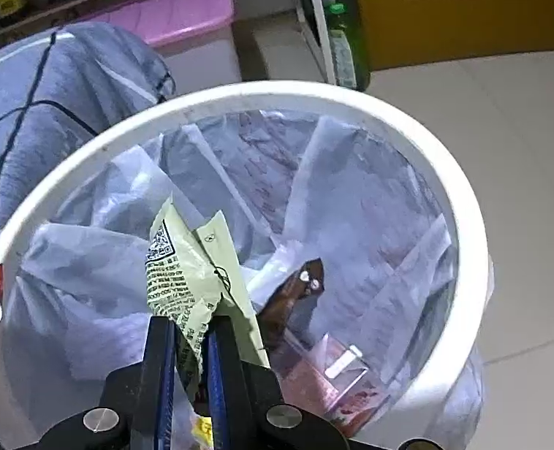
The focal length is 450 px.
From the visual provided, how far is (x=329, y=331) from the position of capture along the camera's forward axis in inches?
11.25

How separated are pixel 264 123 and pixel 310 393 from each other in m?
0.163

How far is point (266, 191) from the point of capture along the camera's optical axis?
31.2 centimetres

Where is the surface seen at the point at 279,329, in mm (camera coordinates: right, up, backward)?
(3, -64, -271)

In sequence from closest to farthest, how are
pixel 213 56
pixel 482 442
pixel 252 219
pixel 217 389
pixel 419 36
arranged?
pixel 217 389 < pixel 252 219 < pixel 482 442 < pixel 213 56 < pixel 419 36

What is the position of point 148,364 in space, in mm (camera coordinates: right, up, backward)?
(-28, -31, -93)

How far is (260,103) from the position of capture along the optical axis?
271mm

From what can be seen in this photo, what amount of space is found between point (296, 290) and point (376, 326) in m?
0.058

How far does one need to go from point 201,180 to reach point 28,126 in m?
0.148

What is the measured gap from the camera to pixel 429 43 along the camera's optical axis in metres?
1.126

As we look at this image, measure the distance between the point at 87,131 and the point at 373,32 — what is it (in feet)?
3.108

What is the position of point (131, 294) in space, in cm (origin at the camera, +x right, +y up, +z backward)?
(-9.7, -4.7, -28.9)

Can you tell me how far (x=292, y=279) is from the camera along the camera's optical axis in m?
0.291

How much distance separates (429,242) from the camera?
0.200m

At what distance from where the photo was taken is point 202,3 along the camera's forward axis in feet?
3.066

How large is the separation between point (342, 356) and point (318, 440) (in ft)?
0.567

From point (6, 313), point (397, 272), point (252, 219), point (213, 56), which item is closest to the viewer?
point (6, 313)

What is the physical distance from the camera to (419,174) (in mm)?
212

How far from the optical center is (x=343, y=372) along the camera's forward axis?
236 millimetres

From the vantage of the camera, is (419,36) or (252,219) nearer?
(252,219)

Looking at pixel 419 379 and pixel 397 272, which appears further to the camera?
pixel 397 272

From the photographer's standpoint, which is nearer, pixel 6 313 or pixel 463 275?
pixel 463 275

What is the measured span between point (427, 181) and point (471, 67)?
115.3cm
